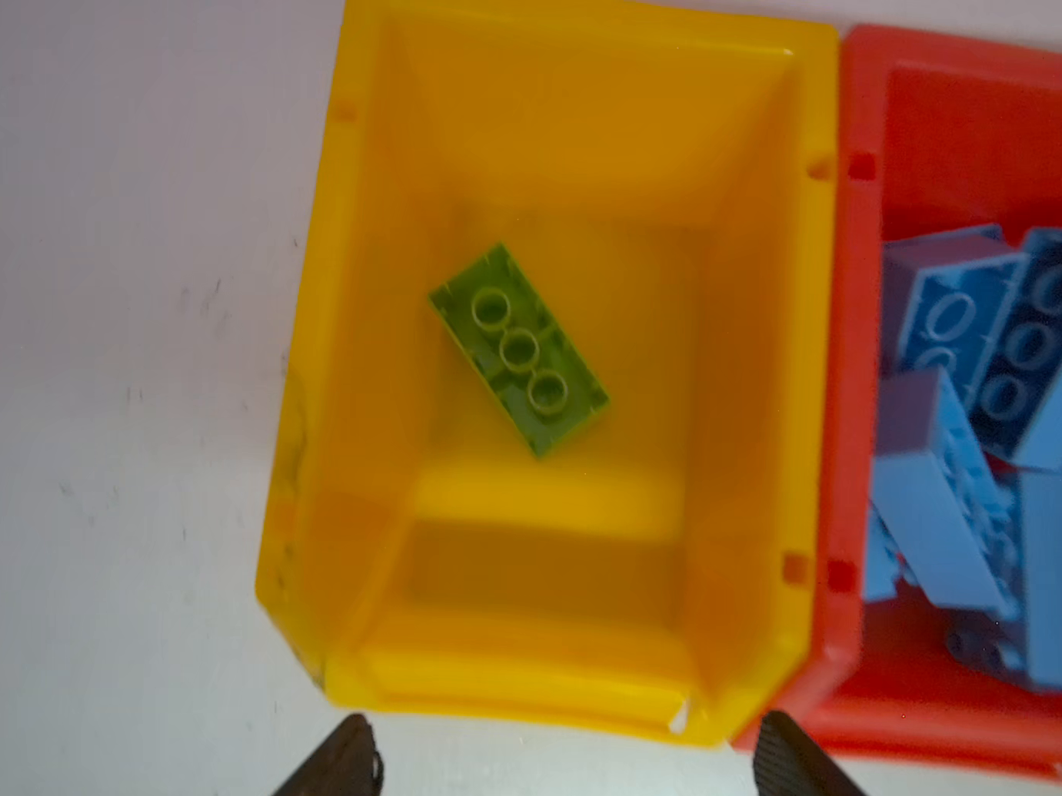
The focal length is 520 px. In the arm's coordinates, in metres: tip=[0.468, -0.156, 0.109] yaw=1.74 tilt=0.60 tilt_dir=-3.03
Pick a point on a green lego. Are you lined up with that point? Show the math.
Green lego: at (517, 352)
Where the gripper would land if lowered straight down: (554, 672)
Offset right in the image ≈ -0.012 m
Offset up in the image ≈ 0.091 m
Image right, in the arm's axes = (cos(yaw), sin(yaw)) = (cos(1.74), sin(1.74)) = (-0.168, 0.986)
Image up, in the arm's axes = (-sin(yaw), cos(yaw)) = (-0.986, -0.168)
Move = offset right · image right + offset up · image up = -0.012 · (-0.168, 0.986) + 0.091 · (-0.986, -0.168) = (-0.088, -0.027) m
Target = tip + move = (0.468, -0.156) + (-0.088, -0.027) = (0.380, -0.183) m
Length of the move = √((-0.088)² + (-0.027)²) = 0.092 m
Lined up (within 0.02 m)? 0.092 ≥ 0.02, so no
